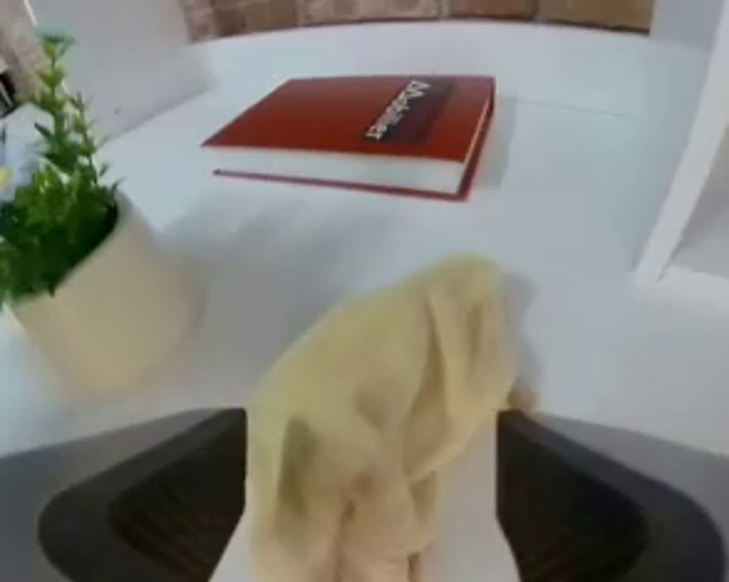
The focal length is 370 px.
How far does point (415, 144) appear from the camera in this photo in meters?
0.26

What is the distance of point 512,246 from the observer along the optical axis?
0.23 m

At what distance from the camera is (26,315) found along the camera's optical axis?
16.5 centimetres

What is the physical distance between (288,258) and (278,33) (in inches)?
15.61

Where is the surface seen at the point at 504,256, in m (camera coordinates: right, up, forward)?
(0.088, 0.020, 0.227)

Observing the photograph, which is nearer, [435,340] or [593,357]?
[435,340]

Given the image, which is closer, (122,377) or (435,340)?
(435,340)

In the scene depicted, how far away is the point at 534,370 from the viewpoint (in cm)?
17.9

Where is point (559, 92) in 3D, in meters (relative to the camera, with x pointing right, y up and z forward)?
(0.212, 0.207, 0.339)

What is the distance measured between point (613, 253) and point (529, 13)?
0.33 m

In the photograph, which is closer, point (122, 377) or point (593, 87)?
point (122, 377)

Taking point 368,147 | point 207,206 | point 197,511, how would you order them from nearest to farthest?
point 197,511 < point 368,147 < point 207,206

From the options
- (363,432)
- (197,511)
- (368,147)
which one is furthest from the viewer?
(368,147)

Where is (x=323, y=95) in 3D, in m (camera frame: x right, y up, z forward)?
(-0.043, 0.204, 0.355)

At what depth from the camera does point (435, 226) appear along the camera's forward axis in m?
0.26

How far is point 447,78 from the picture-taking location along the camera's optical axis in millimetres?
339

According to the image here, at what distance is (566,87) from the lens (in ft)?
1.09

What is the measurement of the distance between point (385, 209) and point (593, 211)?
0.502ft

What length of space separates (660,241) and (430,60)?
13.02 inches

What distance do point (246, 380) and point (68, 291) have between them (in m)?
0.11

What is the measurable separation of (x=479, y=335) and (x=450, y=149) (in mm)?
155

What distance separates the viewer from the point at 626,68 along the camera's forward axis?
0.28m

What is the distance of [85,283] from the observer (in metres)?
0.17
